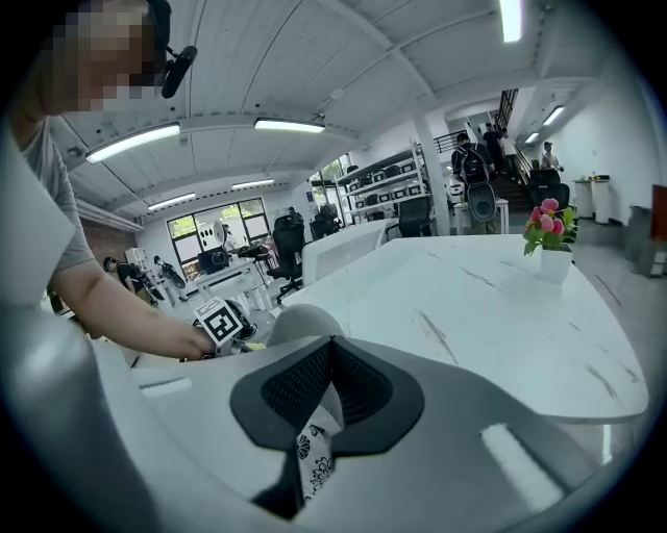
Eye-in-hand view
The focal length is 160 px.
Work out which of pixel [347, 331] and pixel [389, 345] is closer to the camera.
A. pixel [389, 345] B. pixel [347, 331]
Answer: A
How far back from the lens is pixel [256, 192]?
A. 4.7 m B. 9.6 m C. 6.7 m D. 3.3 m
Answer: A
Range to pixel [310, 301]?
A. 0.4 m B. 0.2 m C. 0.1 m
Answer: A
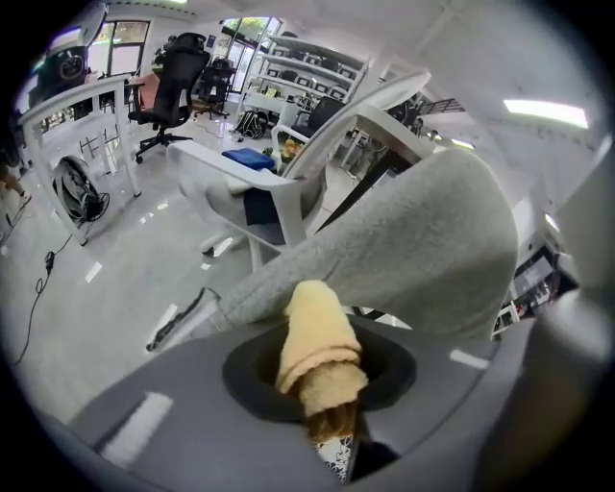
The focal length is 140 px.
Work out which of pixel [276, 202] and pixel [414, 137] is closer to the camera.
A. pixel [276, 202] B. pixel [414, 137]
Answer: B
How far back from the lens is pixel [291, 155]?
A. 0.2 m B. 0.4 m
Answer: B
Range to pixel [204, 135]?
A. 6.6 m B. 1.4 m C. 14.1 m D. 3.1 m
Answer: B
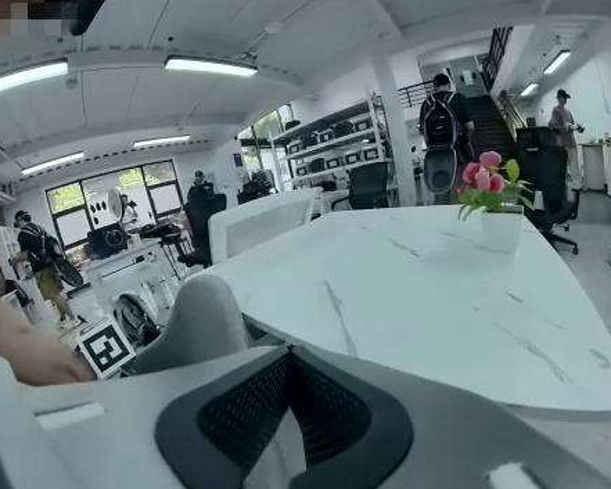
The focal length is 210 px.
Work out which of pixel [270, 308] and pixel [304, 133] is closer to the camera.
A. pixel [270, 308] B. pixel [304, 133]
Answer: A
How far back from the lens is pixel [184, 187]?
A. 0.5 m B. 2.2 m C. 1.0 m D. 4.7 m
Answer: D
Range to pixel [412, 171]?
A. 6.3 m B. 2.9 m C. 13.9 m
Answer: B
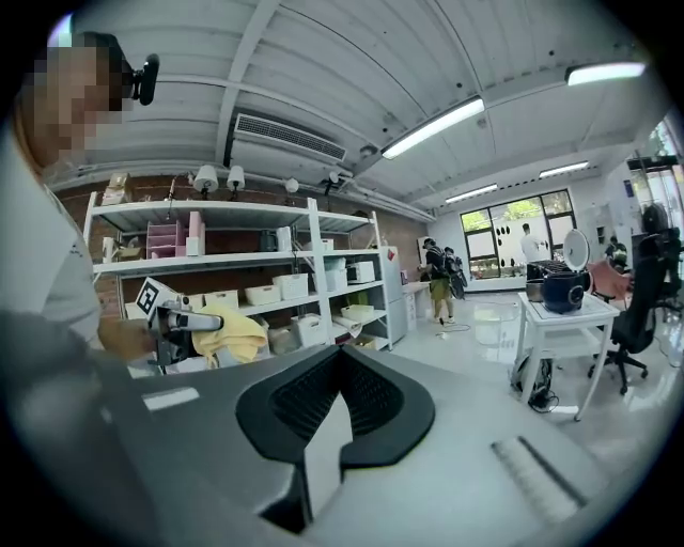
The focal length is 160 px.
Work out which of pixel [399, 259] and pixel [330, 145] is closer to the camera.
A. pixel [330, 145] B. pixel [399, 259]
Answer: A
How far back from the lens is pixel [247, 236]?
A. 0.9 m B. 1.7 m
Answer: B
Range to pixel [413, 254]?
A. 19.1 m B. 4.3 m C. 40.4 m D. 9.0 m
Answer: B
